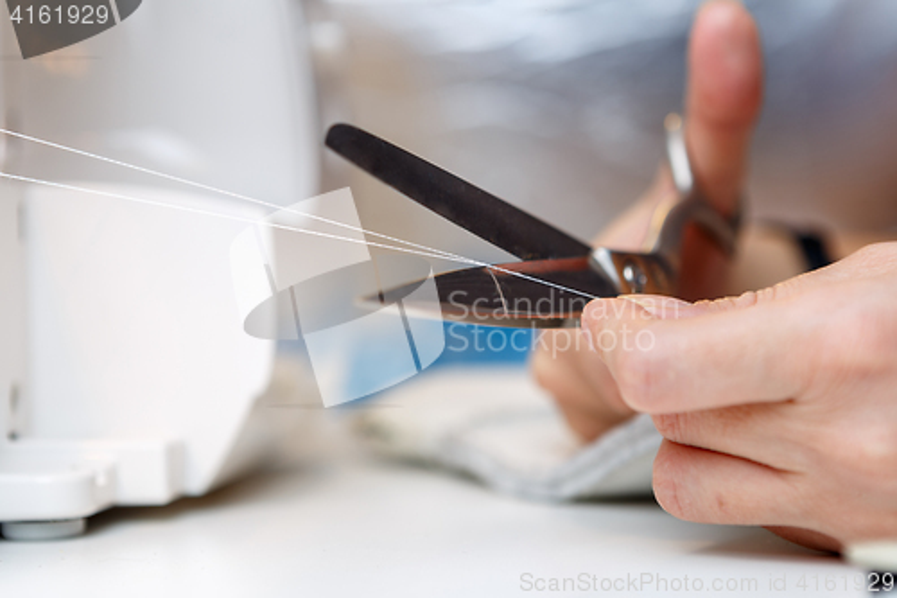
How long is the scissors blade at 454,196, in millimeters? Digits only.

103

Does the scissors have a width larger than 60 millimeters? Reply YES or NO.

YES

